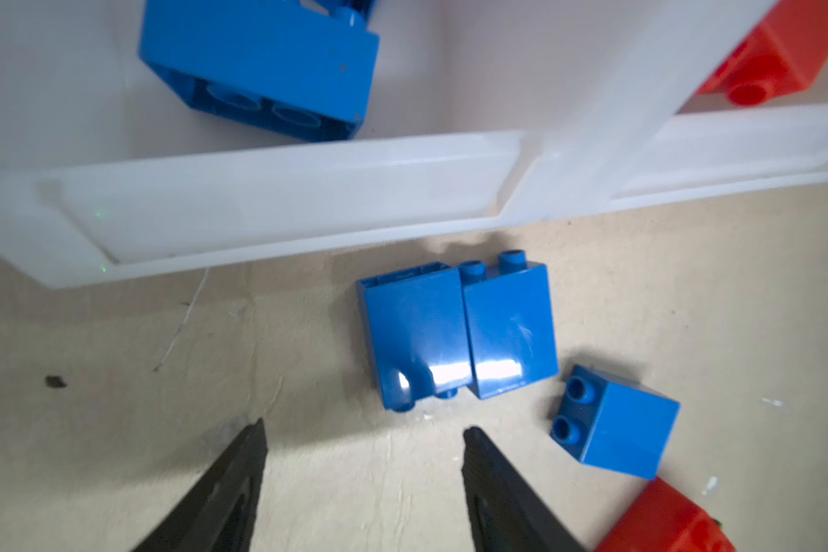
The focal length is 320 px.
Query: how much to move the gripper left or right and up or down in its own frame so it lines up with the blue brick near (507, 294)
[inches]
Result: right: 1.9 inches, up: 1.1 inches
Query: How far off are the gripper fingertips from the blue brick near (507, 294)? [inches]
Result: 2.6 inches
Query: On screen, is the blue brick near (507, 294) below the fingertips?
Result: no
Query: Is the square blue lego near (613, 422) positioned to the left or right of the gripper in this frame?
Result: right
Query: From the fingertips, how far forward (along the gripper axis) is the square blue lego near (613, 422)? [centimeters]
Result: 2.3 centimeters
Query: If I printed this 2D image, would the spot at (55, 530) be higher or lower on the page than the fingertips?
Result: lower
